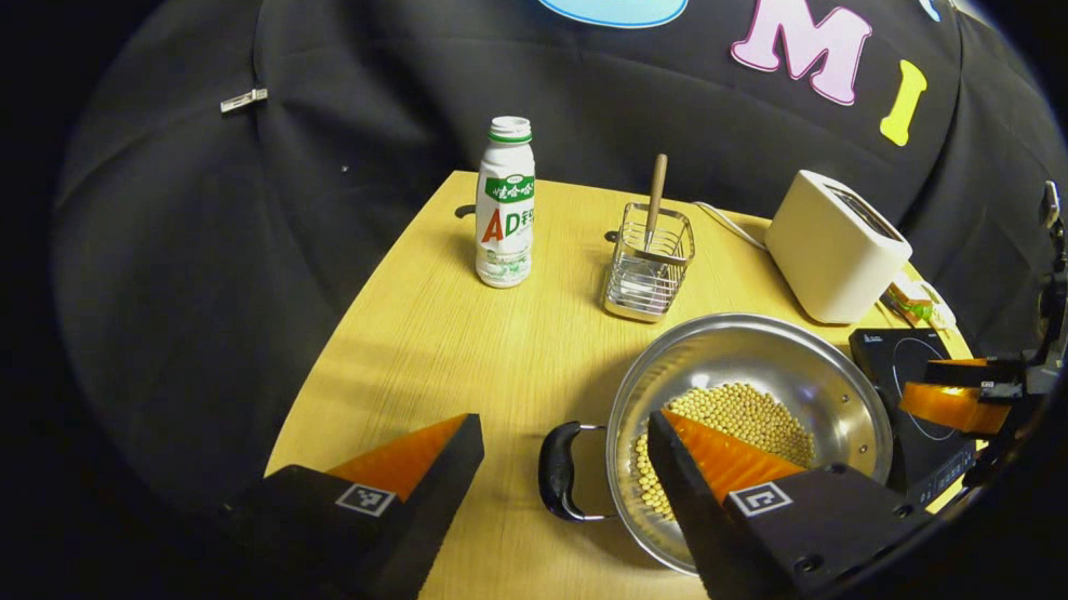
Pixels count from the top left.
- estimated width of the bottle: 5cm.
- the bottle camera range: 31cm.
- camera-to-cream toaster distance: 36cm.
